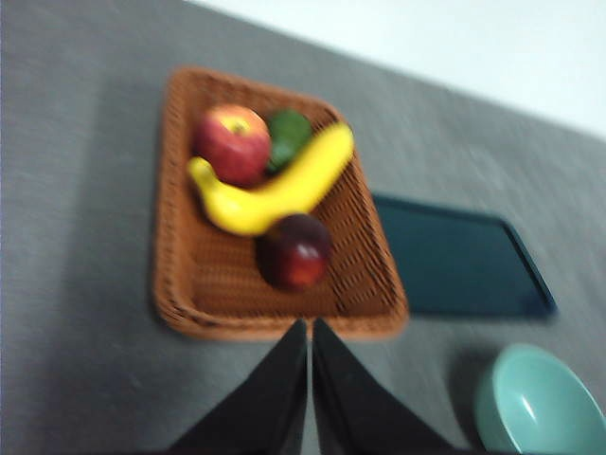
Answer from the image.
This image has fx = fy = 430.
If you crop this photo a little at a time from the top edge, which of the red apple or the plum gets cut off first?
The red apple
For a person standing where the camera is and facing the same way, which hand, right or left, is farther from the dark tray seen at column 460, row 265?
Left
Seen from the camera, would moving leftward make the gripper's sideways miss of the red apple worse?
No
